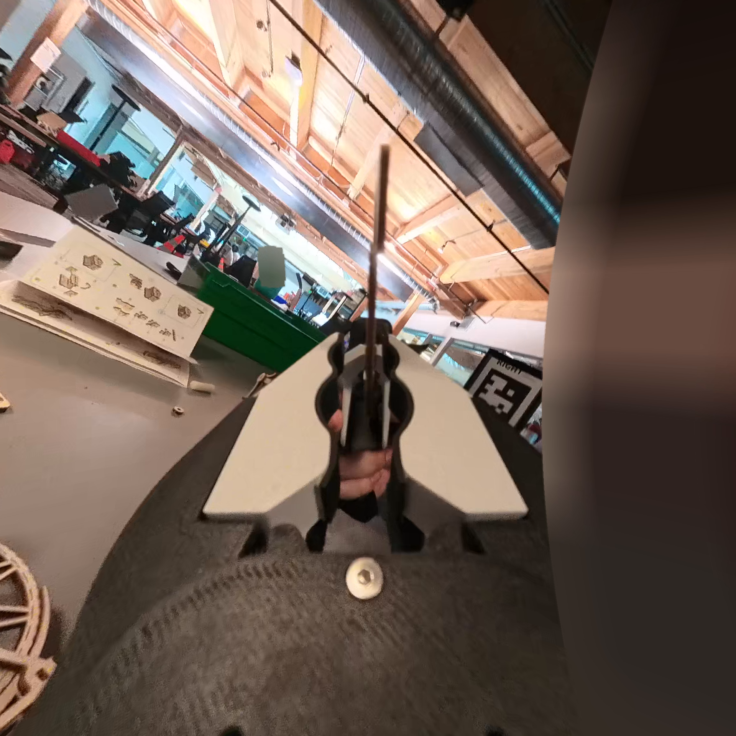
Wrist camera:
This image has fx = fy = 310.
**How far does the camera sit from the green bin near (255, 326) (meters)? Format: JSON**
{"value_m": 0.588}

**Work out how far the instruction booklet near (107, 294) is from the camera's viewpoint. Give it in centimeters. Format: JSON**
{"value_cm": 35.2}

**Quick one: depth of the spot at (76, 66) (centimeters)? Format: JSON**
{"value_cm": 488.3}

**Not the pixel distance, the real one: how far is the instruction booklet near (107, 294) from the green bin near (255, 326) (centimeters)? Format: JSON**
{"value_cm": 25.0}

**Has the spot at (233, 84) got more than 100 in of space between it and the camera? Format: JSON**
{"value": true}

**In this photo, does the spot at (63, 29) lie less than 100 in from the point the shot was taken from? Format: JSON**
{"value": false}

